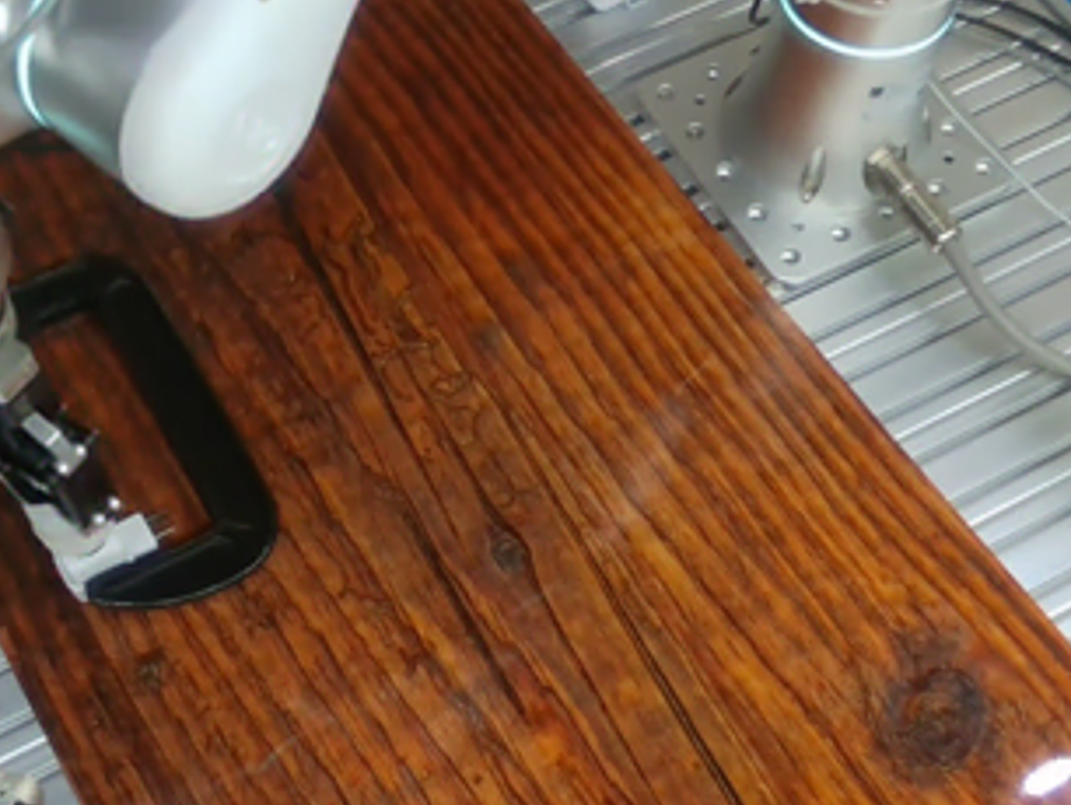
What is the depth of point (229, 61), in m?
0.605
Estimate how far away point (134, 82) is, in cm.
60.8
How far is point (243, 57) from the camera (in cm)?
60.8
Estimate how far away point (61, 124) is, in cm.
64.5
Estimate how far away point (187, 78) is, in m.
0.602
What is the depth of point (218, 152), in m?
0.624
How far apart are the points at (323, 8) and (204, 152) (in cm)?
7.3
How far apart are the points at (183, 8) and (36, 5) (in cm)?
6.4
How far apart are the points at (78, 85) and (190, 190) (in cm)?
5.8
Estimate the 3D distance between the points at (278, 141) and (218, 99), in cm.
4.6
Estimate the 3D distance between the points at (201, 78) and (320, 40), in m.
0.056
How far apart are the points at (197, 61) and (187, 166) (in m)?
0.041
